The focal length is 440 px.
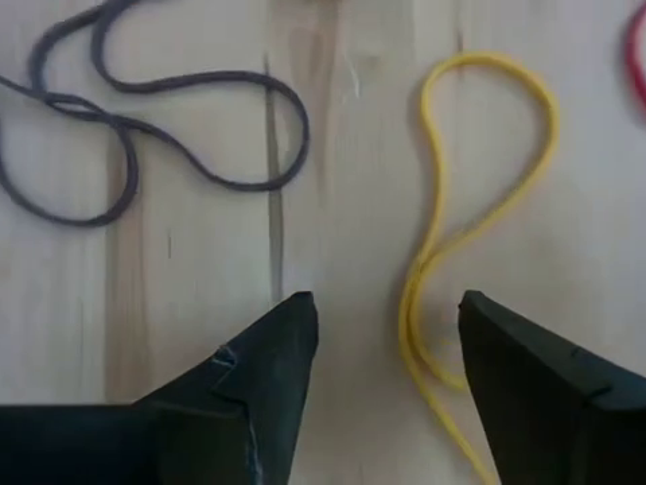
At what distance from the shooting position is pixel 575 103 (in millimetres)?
119

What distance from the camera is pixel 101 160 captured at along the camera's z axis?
0.12m

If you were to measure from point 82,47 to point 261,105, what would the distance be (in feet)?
0.17

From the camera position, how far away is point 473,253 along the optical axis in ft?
0.38

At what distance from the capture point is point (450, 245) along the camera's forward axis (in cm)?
11.5

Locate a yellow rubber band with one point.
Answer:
(487, 222)

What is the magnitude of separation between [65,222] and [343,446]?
0.305ft

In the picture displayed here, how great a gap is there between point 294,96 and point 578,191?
0.08 m

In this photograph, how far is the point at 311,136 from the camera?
0.395 ft

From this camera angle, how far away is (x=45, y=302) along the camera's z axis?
0.12m

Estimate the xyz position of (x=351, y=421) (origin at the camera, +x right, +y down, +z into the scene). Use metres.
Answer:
(0.008, 0.045, 0.111)

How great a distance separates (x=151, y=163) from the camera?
121 mm

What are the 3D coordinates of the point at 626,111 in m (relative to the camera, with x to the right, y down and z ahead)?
(0.087, -0.038, 0.119)

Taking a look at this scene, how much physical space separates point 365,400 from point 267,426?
1.98 inches

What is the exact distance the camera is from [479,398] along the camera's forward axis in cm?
9.1
